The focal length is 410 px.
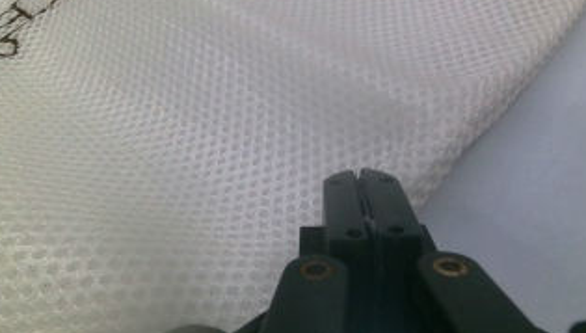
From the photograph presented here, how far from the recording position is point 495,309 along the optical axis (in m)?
0.057

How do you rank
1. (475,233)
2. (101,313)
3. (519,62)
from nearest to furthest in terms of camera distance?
(101,313)
(475,233)
(519,62)

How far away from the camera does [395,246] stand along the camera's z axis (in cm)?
7.5

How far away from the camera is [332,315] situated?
0.059m

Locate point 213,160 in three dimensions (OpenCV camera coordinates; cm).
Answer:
(-2.6, -0.2, 13.4)

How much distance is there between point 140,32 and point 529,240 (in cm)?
17.2

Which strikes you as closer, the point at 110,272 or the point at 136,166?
the point at 110,272

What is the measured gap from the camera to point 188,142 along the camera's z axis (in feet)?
0.469

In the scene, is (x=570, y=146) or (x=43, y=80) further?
(x=43, y=80)

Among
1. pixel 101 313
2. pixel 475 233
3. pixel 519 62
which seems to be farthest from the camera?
pixel 519 62

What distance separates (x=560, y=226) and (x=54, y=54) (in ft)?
0.692

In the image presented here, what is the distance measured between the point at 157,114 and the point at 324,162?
0.245ft

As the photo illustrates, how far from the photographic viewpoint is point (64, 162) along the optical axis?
0.140m

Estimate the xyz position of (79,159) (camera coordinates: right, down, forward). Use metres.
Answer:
(-0.072, -0.002, 0.142)

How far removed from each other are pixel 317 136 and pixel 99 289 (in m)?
0.072

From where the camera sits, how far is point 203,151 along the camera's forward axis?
138mm

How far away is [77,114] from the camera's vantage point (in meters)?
0.168

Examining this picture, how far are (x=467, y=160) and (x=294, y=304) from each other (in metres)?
0.079

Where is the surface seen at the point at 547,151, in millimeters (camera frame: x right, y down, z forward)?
(84, -5, 128)

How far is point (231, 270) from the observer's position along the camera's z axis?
0.323ft

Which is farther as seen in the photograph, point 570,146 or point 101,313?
point 570,146

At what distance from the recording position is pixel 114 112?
166 millimetres

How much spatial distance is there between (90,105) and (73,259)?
0.093 m
